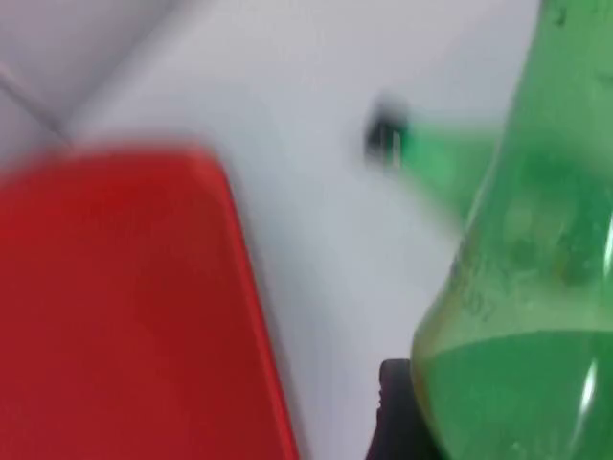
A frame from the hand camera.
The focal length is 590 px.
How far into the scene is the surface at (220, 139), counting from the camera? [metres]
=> About 0.387 m from the camera.
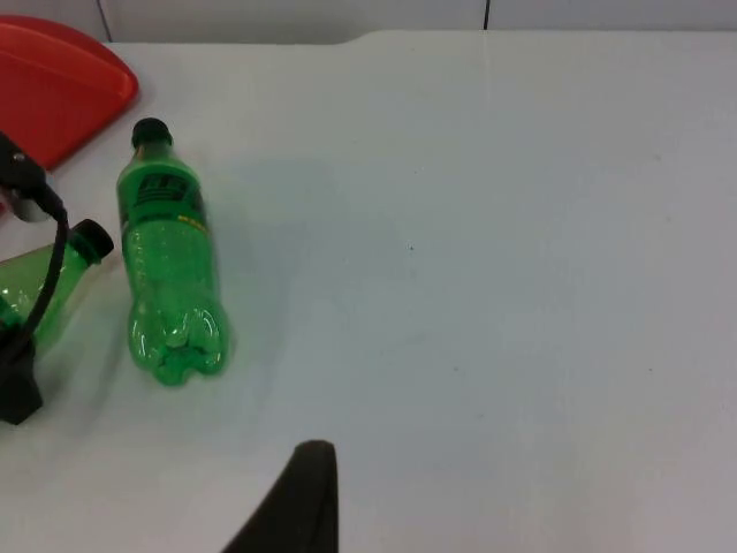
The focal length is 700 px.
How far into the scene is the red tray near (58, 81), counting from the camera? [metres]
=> About 0.667 m from the camera.
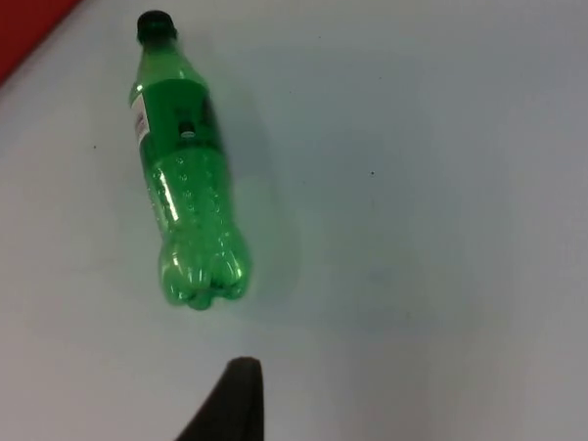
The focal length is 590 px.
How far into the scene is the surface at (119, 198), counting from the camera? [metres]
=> About 0.456 m from the camera.
